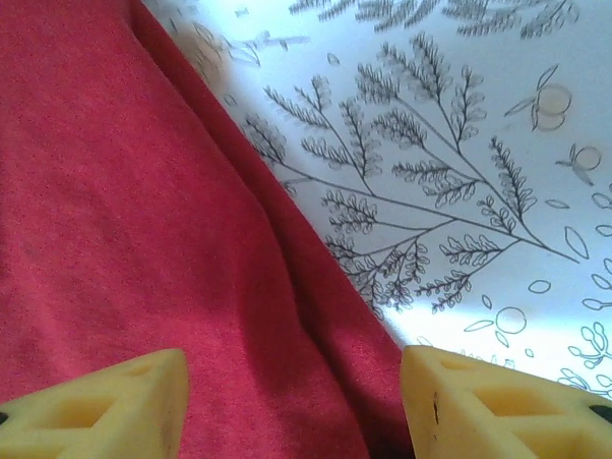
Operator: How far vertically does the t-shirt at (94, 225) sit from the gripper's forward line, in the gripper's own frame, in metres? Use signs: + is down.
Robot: -0.011
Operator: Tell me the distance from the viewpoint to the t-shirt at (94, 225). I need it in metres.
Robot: 0.135
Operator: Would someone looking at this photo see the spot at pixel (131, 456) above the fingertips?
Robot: no
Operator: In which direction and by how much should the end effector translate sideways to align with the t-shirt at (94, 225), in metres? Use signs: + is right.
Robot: -0.068
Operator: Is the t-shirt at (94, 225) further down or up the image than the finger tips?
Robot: up
